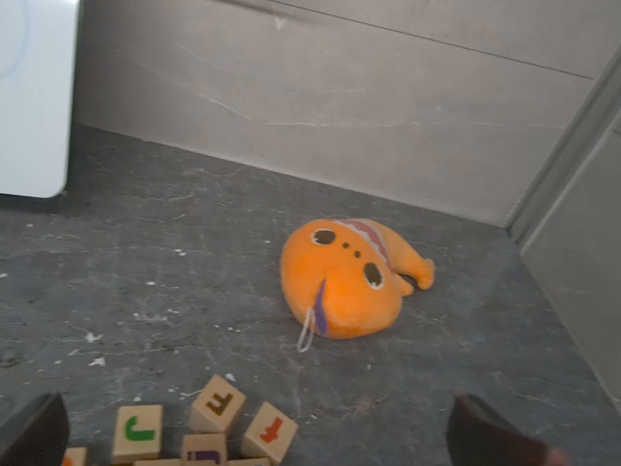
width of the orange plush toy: 4.2 inches
